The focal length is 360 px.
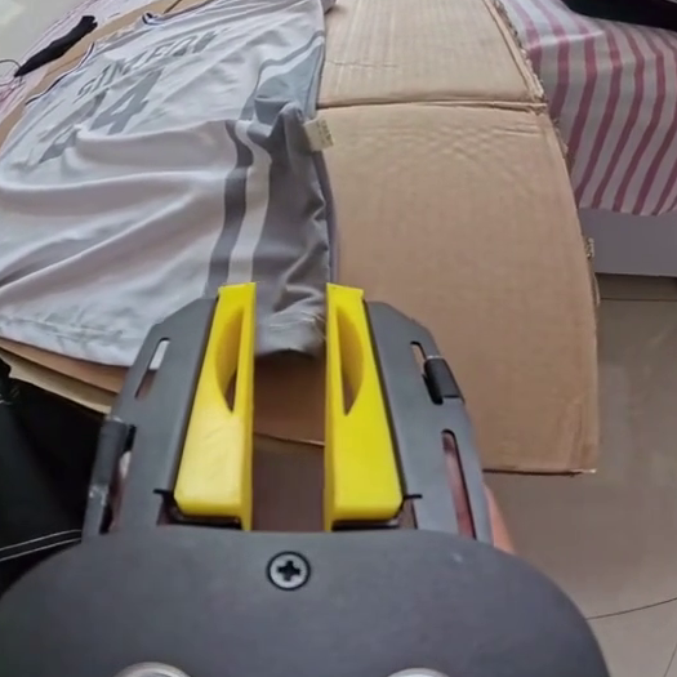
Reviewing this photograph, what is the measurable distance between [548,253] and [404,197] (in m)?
0.118

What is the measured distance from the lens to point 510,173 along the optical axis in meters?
0.264

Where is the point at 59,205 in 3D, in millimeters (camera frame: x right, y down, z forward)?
(-359, -165, 358)

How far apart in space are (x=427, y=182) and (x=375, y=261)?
84 millimetres

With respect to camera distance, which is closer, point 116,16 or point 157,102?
point 157,102

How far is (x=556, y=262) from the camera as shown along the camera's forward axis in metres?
0.235

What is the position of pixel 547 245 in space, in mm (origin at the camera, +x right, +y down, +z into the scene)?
(156, -63, 240)

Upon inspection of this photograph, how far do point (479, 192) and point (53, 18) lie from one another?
2.559m

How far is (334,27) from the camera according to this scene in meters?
0.401

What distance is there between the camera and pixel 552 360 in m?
0.217

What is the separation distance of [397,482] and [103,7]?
7.138 feet

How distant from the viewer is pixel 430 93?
1.007 feet

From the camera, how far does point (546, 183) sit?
0.843 feet

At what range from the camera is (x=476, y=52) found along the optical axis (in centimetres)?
32.4

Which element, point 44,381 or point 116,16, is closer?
point 44,381

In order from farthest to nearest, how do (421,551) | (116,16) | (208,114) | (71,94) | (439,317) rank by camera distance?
(116,16)
(71,94)
(208,114)
(439,317)
(421,551)

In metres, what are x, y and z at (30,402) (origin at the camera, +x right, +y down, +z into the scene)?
(-0.341, 0.084, 0.312)

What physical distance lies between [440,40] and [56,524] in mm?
708

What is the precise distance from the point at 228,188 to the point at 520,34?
469 mm

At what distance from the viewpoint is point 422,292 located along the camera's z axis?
245 millimetres

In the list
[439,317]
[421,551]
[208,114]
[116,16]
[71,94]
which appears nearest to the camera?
[421,551]

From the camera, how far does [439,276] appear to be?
0.805ft

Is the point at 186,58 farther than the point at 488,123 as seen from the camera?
Yes
